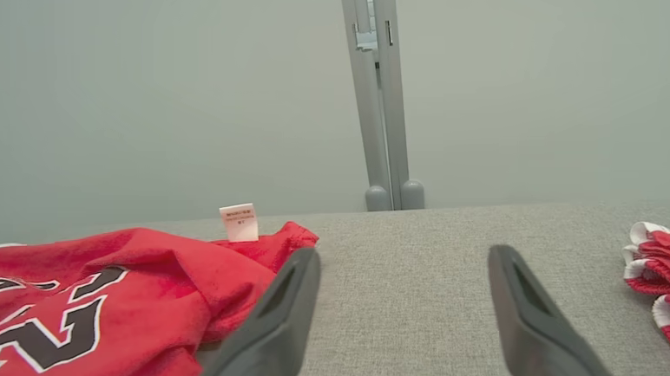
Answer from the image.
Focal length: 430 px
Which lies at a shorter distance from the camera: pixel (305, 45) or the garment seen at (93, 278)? The garment seen at (93, 278), it seems.
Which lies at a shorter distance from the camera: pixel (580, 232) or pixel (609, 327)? Pixel (609, 327), it seems.
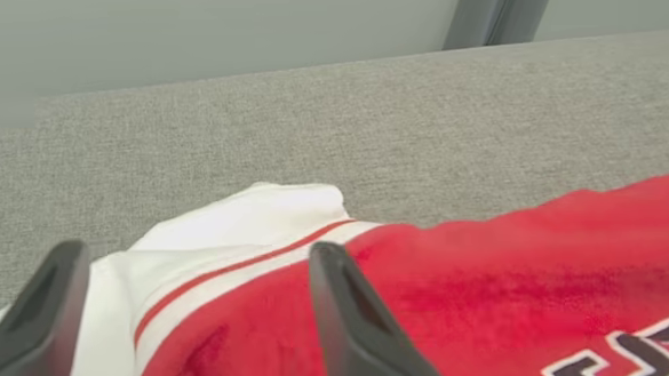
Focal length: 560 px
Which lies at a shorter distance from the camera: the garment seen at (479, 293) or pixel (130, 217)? The garment seen at (479, 293), it seems.
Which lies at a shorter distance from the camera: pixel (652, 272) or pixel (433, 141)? Pixel (652, 272), it seems.
